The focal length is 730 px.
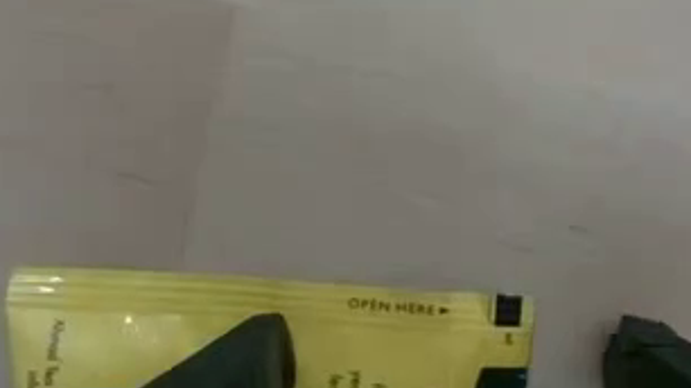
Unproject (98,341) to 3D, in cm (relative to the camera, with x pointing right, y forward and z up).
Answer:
(-3.5, 10.5, -2.1)

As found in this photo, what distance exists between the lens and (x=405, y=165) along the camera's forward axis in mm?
101

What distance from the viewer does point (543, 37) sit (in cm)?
9.9

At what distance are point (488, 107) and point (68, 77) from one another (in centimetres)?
5.6

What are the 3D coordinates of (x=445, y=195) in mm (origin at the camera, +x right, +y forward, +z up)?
(14, 102, 0)

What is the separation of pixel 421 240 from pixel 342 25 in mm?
31

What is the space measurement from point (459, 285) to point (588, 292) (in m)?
0.02

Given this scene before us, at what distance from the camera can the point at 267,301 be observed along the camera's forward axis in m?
0.10

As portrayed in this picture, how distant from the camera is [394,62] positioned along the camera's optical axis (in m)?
0.10

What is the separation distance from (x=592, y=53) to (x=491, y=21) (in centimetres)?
1.5

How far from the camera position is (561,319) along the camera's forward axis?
0.10m

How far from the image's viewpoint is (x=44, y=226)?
103mm

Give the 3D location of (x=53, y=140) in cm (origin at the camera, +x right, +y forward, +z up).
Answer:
(-3.9, 10.2, 0.7)

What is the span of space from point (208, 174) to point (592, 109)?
0.05 m

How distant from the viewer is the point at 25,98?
0.332 ft

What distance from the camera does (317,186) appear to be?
10.2 cm

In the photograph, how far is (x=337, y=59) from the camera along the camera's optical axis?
3.93 inches

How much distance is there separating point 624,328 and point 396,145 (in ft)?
0.13
